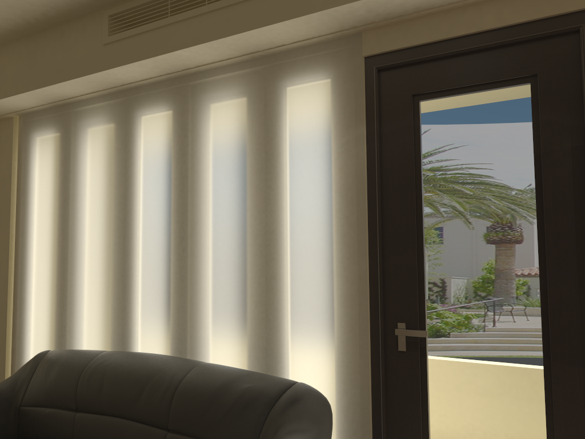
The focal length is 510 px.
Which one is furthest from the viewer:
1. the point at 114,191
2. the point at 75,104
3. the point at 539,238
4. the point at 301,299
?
the point at 75,104

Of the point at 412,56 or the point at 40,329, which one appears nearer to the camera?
the point at 412,56

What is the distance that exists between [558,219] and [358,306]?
0.96 m

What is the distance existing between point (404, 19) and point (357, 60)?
0.29 meters

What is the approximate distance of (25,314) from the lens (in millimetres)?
3765

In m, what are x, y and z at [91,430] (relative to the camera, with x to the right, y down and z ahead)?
(-1.07, 1.12, 2.70)

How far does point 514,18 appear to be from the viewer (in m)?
2.20

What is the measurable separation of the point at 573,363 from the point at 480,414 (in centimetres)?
46

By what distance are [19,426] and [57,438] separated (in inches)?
14.7

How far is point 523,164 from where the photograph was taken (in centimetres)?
222

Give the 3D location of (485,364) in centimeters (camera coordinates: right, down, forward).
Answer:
(86, 64, 224)

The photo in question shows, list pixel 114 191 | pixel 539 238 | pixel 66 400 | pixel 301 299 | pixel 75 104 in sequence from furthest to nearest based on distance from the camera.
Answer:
pixel 75 104 → pixel 114 191 → pixel 66 400 → pixel 301 299 → pixel 539 238

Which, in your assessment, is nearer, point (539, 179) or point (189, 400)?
point (539, 179)

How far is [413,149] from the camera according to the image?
243 centimetres

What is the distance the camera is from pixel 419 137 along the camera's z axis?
2435mm

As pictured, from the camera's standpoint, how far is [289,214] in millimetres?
2699

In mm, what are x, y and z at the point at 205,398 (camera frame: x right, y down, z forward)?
(-415, 852, 2410)

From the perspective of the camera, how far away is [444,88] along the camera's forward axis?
7.79 feet

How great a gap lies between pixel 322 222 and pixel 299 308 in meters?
0.47

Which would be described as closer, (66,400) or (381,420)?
(381,420)

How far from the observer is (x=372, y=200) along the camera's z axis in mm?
2492

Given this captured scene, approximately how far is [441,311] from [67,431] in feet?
6.93

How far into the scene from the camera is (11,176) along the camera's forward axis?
13.1ft
